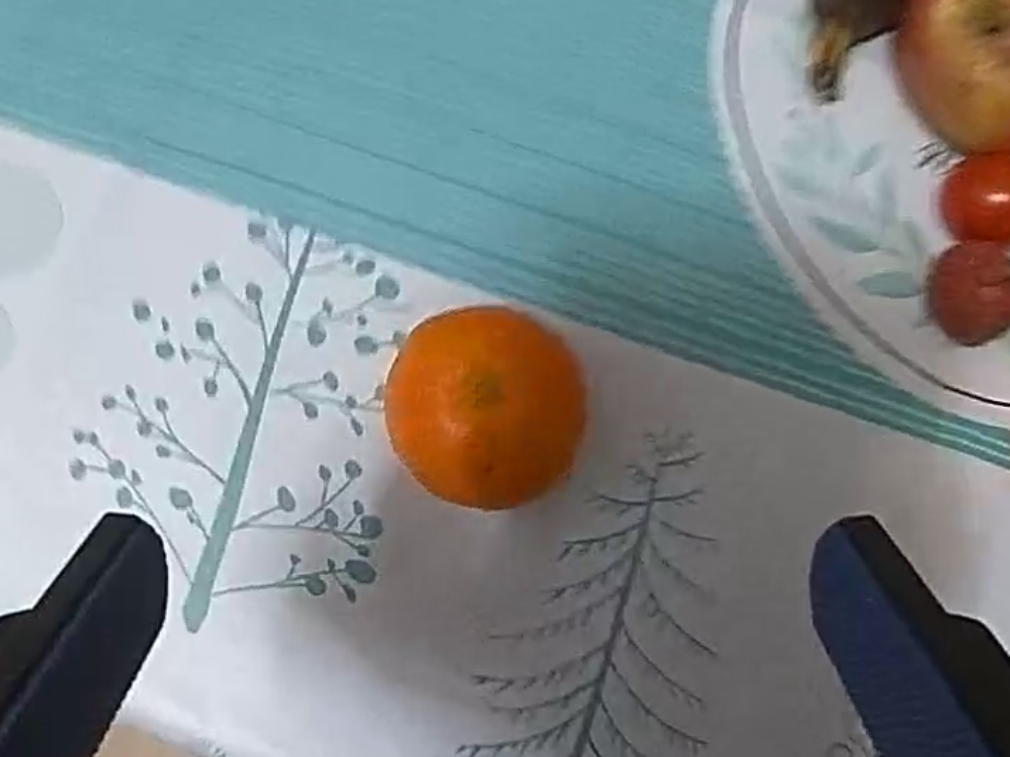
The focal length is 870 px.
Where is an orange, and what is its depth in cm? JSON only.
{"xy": [486, 394], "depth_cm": 18.4}
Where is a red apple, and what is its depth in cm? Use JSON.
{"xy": [989, 57], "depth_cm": 21.3}
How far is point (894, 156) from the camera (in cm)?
25.4
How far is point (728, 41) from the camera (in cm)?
26.1
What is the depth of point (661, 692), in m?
0.199
